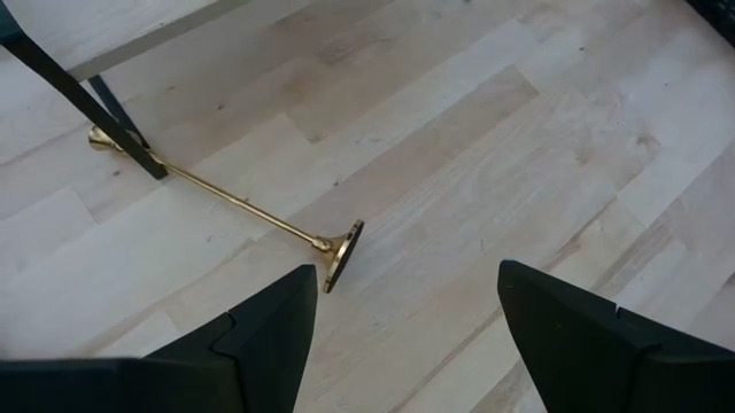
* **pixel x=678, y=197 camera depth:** 0.422 m
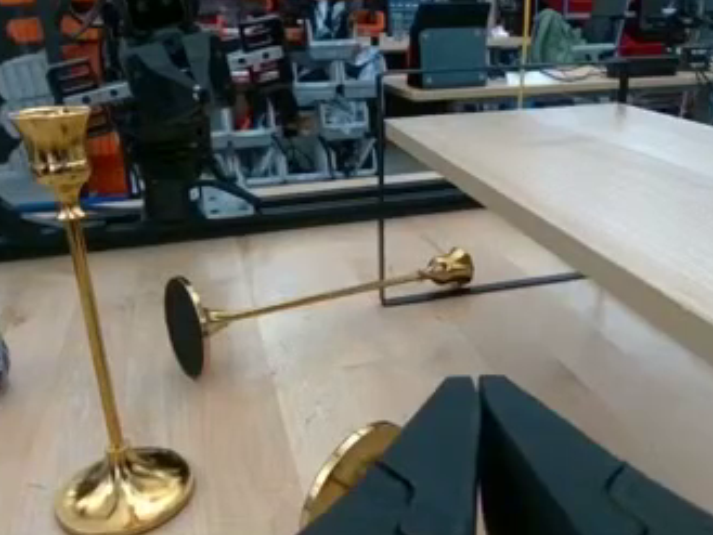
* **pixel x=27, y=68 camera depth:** 2.790 m
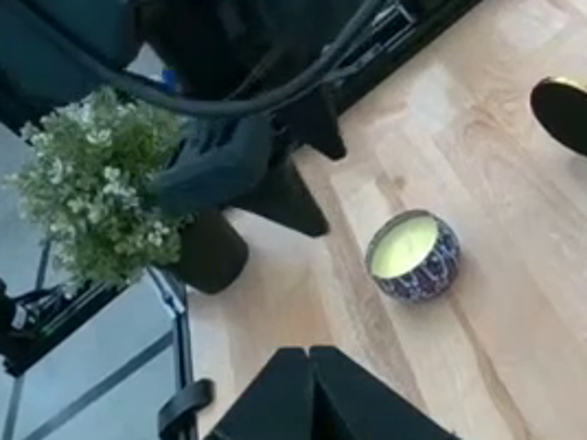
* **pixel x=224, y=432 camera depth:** 0.074 m
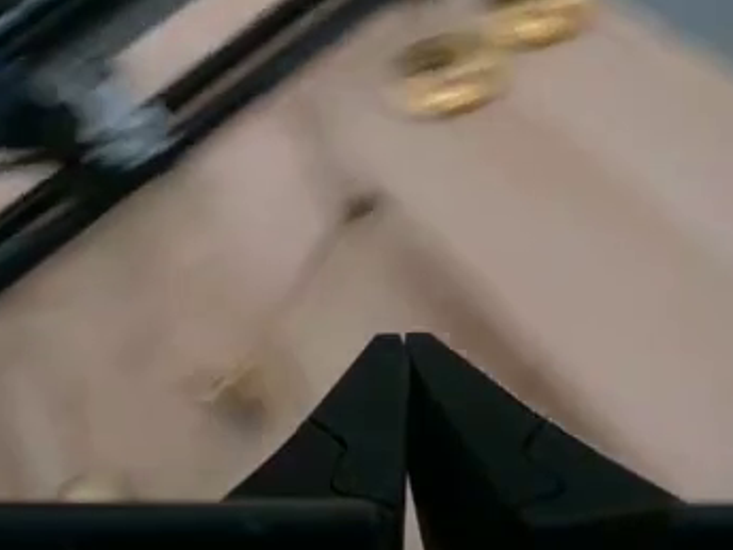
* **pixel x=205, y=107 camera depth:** 0.676 m
